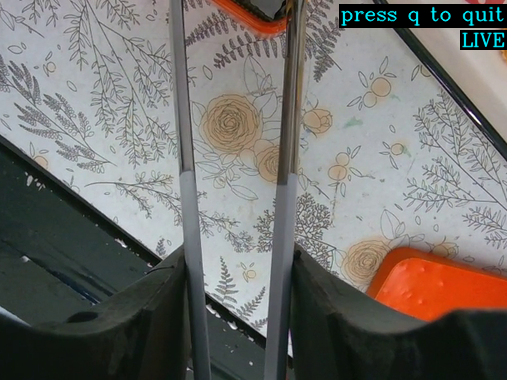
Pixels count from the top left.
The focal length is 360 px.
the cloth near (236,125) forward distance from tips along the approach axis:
4.4 in.
